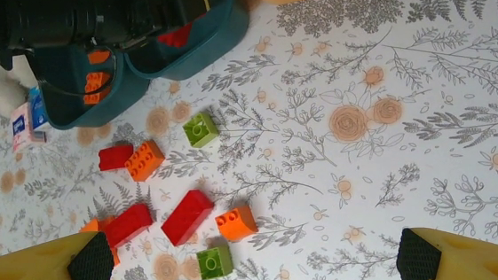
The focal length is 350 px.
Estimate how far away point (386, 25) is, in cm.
36.3
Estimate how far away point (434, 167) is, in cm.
32.3
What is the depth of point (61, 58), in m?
0.564
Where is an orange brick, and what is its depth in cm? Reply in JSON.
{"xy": [146, 158], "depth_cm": 45.5}
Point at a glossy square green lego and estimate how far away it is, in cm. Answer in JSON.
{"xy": [216, 262], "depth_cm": 38.7}
